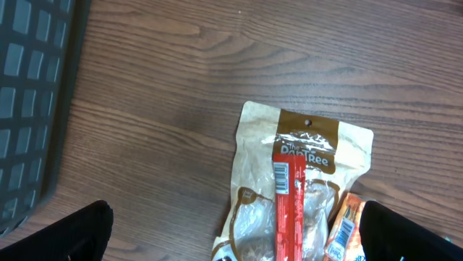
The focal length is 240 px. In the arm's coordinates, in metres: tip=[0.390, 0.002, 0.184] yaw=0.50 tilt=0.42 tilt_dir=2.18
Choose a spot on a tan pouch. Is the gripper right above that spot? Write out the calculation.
Tan pouch: pixel (277, 130)
Going straight down, the gripper lands at: (238, 154)
Offset right in the picture ≈ 0.044 m
Offset up in the picture ≈ 0.028 m
Picture right, in the arm's axes = (cos(yaw), sin(yaw)) = (cos(0.50), sin(0.50)) = (0.878, 0.479)
Picture up, in the arm's axes = (-sin(yaw), cos(yaw)) = (-0.479, 0.878)
Move = offset right × picture right + offset up × picture up = 0.044 × (0.878, 0.479) + 0.028 × (-0.479, 0.878) = (0.025, 0.046) m
Target = tip + move = (0.390, 0.002) + (0.025, 0.046) = (0.415, 0.048) m
Length of the move = √(0.025² + 0.046²) = 0.052 m
Lined up (within 0.02 m)? 0.052 ≥ 0.02, so no
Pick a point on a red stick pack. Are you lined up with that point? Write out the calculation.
Red stick pack: pixel (288, 163)
Going straight down, the gripper lands at: (238, 154)
Offset right in the picture ≈ 0.053 m
Offset up in the picture ≈ -0.006 m
Picture right, in the arm's axes = (cos(yaw), sin(yaw)) = (cos(0.50), sin(0.50)) = (0.878, 0.479)
Picture up, in the arm's axes = (-sin(yaw), cos(yaw)) = (-0.479, 0.878)
Move = offset right × picture right + offset up × picture up = 0.053 × (0.878, 0.479) + (-0.006) × (-0.479, 0.878) = (0.049, 0.020) m
Target = tip + move = (0.390, 0.002) + (0.049, 0.020) = (0.439, 0.022) m
Length of the move = √(0.049² + 0.020²) = 0.053 m
Lined up (within 0.02 m)? 0.053 ≥ 0.02, so no
